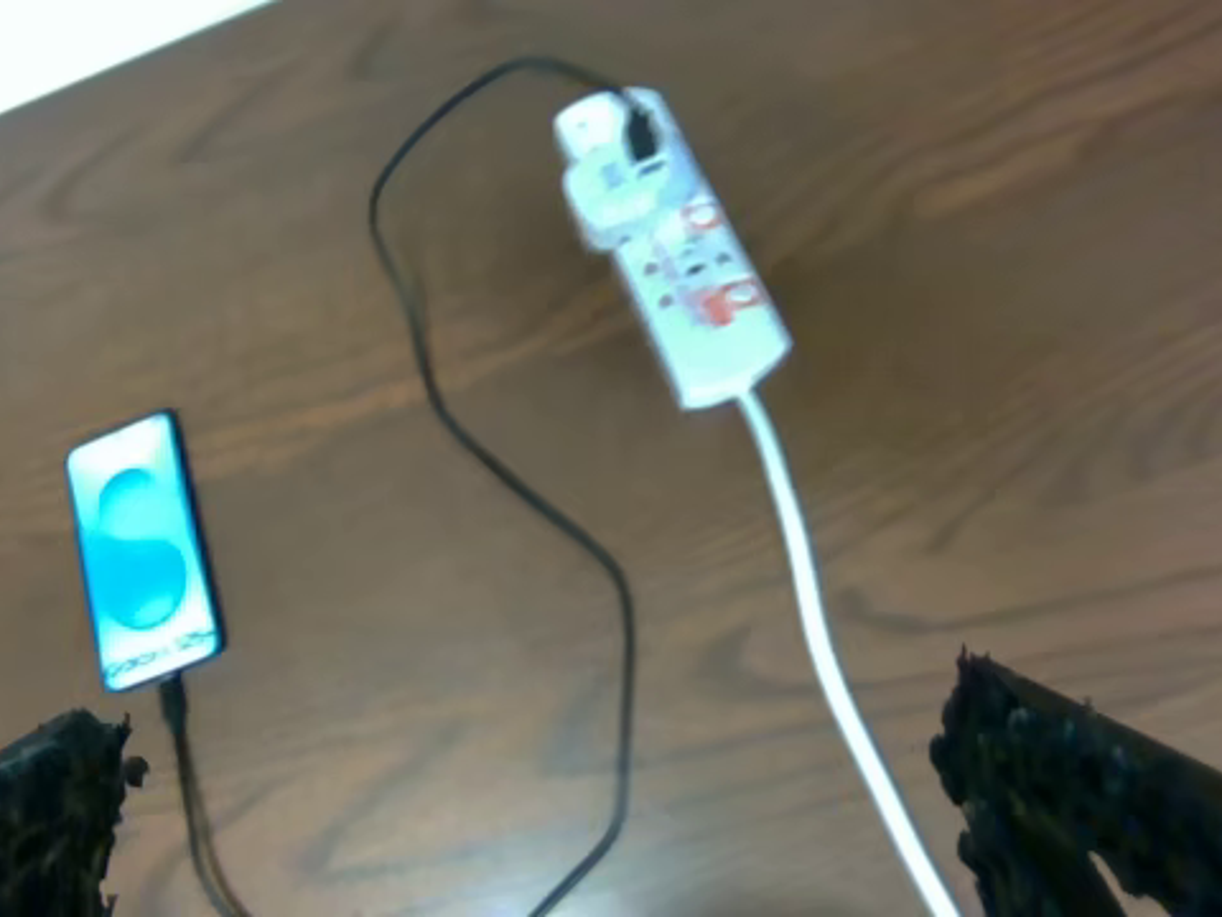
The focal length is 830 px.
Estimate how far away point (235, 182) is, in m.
0.569
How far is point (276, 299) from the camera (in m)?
0.536
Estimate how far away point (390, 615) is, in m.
0.464
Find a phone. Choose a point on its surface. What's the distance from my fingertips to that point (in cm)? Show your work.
Where the fingertips would meet: at (497, 758), depth ≈ 9.5 cm
Phone: at (146, 571), depth ≈ 48.7 cm
Ahead = object depth − fingertip depth = 48.7 − 9.5 = 39.2 cm
Right of the fingertips ≈ -20.8 cm
Down from the fingertips ≈ 3.4 cm
Total distance = √(ahead² + right² + down²) = √(39.2² + (-20.8)² + 3.4²) = 44.5 cm
